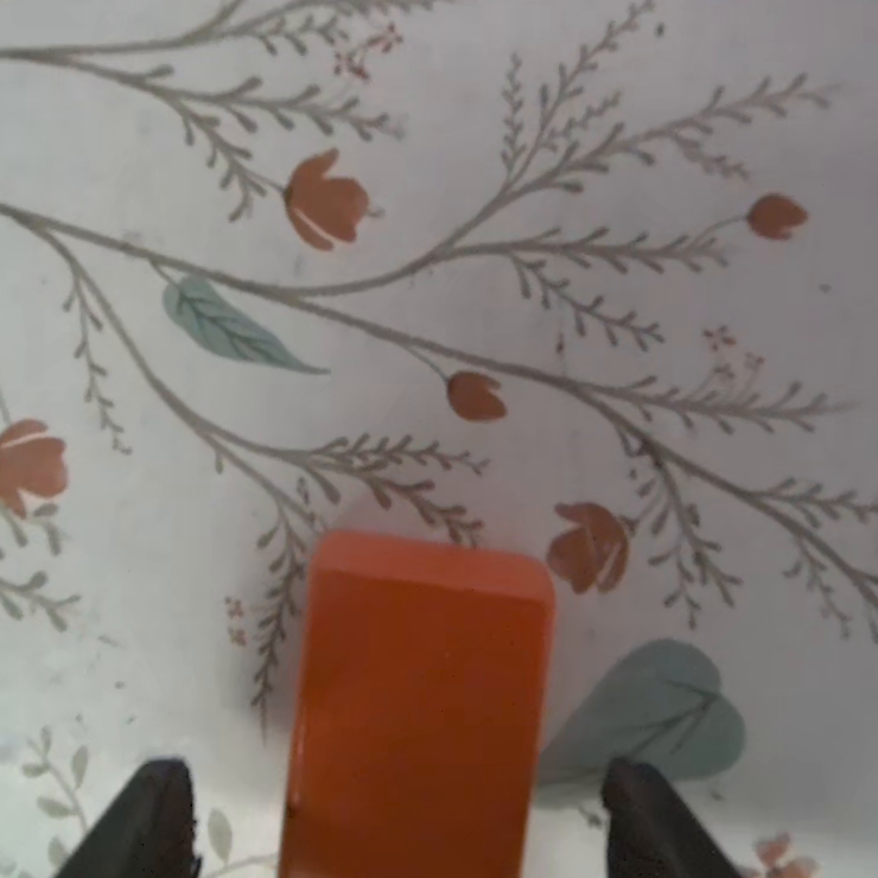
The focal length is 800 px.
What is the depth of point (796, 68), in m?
0.10
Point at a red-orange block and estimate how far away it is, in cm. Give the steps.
Location: (426, 619)
Endpoints: (287, 799), (526, 825)
Apparent span = sqrt((526 - 287)^2 + (825 - 799)^2) = 240 px
Actual span ≈ 2.8 cm
Depth = focal length * actual span / apparent span = 800 * 2.8 / 240 = 9.3 cm
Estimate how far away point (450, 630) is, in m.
0.09
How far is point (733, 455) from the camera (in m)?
0.11
